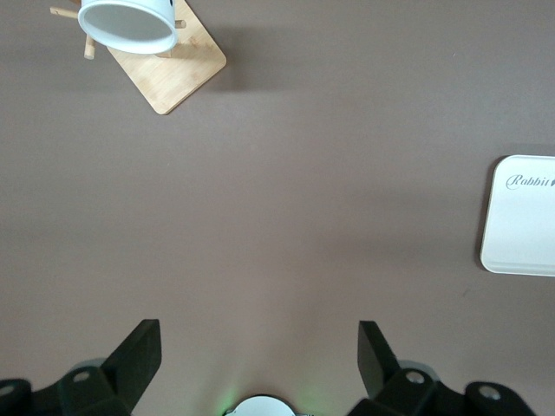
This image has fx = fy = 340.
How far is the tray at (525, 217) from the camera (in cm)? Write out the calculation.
True size ≈ 22.4 cm
Edges: (516, 155), (516, 274)
Apparent size = 274 − 155 = 119 px
Depth = focal length × true size / apparent size = 340 × 22.4 / 119 = 64.0 cm
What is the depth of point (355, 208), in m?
0.634
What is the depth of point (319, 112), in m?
0.606
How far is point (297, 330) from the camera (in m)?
0.688
